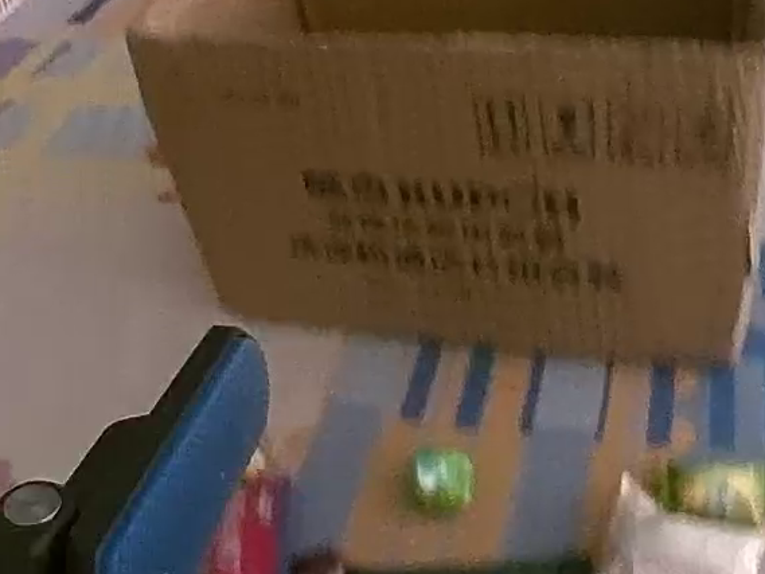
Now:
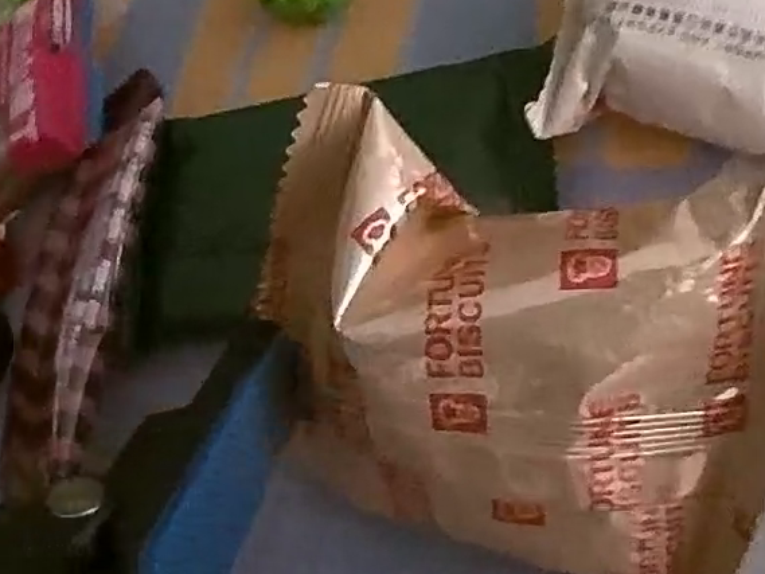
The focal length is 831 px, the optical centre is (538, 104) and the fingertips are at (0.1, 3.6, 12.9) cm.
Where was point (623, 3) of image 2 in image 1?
[637, 555]
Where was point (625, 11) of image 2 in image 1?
[638, 559]
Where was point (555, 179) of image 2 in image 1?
out of view
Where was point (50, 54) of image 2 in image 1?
[256, 530]
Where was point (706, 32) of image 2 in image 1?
[679, 569]
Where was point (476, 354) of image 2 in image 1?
out of view
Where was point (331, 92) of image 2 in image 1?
out of view
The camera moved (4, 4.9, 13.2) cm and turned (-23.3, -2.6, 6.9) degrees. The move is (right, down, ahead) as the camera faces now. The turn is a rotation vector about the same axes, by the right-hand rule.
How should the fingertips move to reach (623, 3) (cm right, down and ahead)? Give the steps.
Match in image 1: (637, 555)
Lens distortion: too large to triangulate
Estimated depth ~ 13.5 cm
Right of the camera = (x - centre x) * depth / focal length = (623 - 538) * 13.5 / 831 = 1.4 cm
Down from the camera = (y - centre y) * depth / focal length = (3 - 104) * 13.5 / 831 = -1.6 cm
From the fingertips = (right, down, depth) - fingertips = (1.4, -1.6, 13.5) - (0.1, 3.6, 12.9) = (1.3, -5.2, 0.6) cm
Between the fingers? no
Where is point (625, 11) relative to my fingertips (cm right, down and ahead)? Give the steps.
Match in image 1: (638, 559)
Lens distortion: too large to triangulate
Estimated depth ~ 13.5 cm
Right of the camera = (x - centre x) * depth / focal length = (625 - 538) * 13.5 / 831 = 1.4 cm
Down from the camera = (y - centre y) * depth / focal length = (11 - 104) * 13.5 / 831 = -1.5 cm
From the fingertips = (right, down, depth) - fingertips = (1.4, -1.5, 13.5) - (0.1, 3.6, 12.9) = (1.3, -5.1, 0.6) cm
Between the fingers? no
